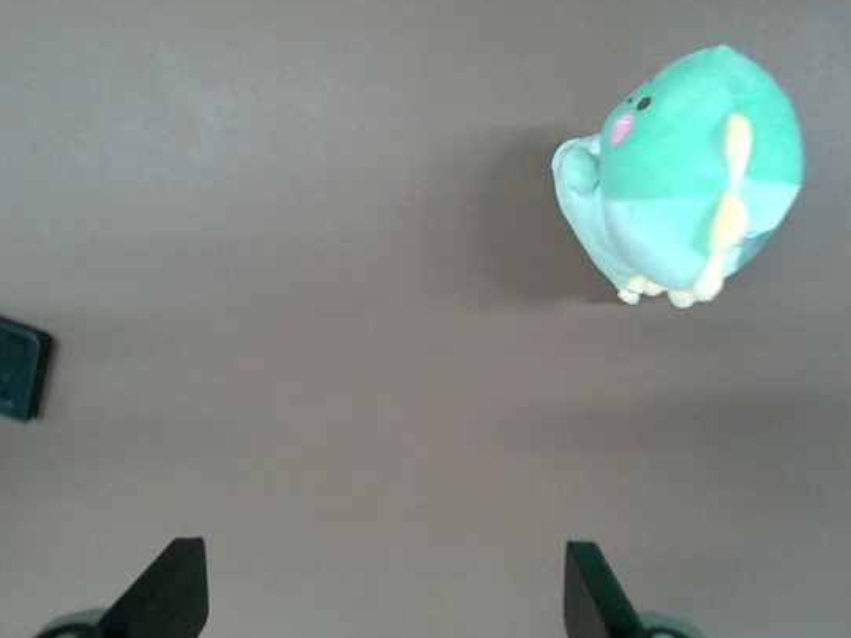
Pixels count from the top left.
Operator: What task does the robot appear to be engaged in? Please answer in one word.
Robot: Grasping
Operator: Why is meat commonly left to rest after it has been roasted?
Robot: Resting allows the meat to retain more of its juices when it is carved.
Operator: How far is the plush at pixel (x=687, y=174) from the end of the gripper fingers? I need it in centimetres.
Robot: 24.4
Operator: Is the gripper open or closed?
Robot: The gripper is open.
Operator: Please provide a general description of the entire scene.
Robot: A green and light blue plush toy with pink cheeks and pale yellow details rests on a plain grey surface toward the upper right. Part of a dark object is visible at the left edge, and two dark gripper fingers extend into view from the bottom.
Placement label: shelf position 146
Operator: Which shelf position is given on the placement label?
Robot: The label gives shelf position 146.
